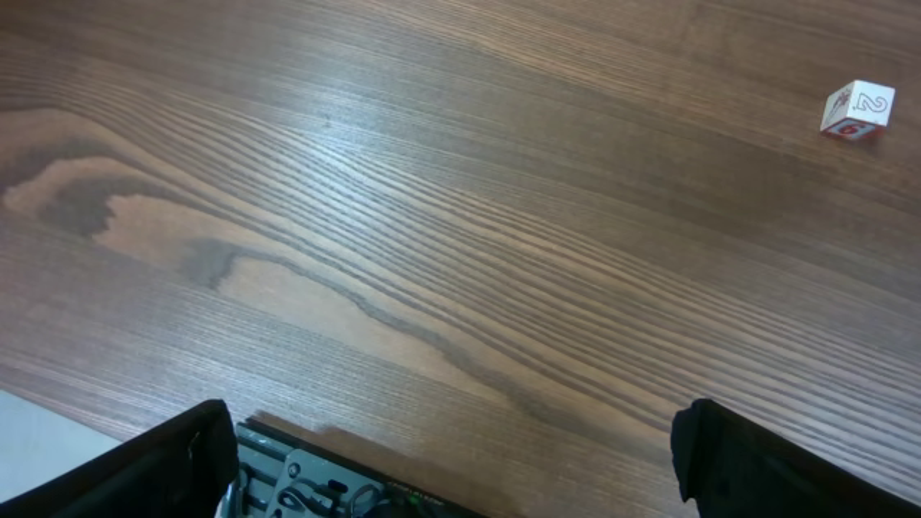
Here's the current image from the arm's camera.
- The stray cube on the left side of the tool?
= No
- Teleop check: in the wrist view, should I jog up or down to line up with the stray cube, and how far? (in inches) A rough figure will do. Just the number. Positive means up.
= 1
